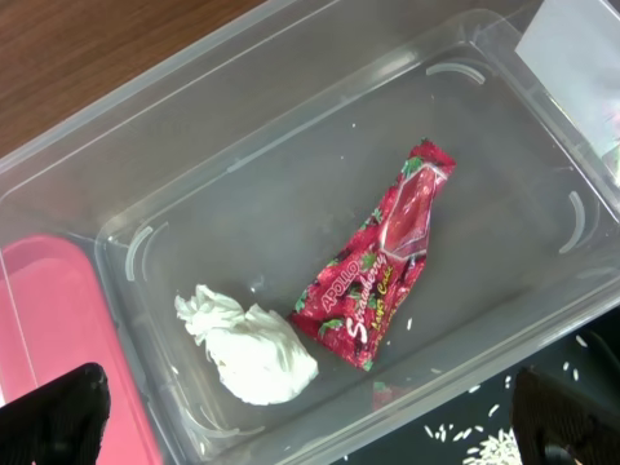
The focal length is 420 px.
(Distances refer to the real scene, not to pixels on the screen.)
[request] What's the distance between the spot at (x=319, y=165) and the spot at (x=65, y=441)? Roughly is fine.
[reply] Roughly 0.22 m.
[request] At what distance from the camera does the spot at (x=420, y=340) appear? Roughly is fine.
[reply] Roughly 0.24 m.
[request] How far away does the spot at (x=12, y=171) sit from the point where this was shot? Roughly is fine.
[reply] Roughly 0.20 m.
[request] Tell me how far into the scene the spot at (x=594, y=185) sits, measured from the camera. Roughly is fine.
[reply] Roughly 0.25 m.
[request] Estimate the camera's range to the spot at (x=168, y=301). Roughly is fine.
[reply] Roughly 0.27 m.
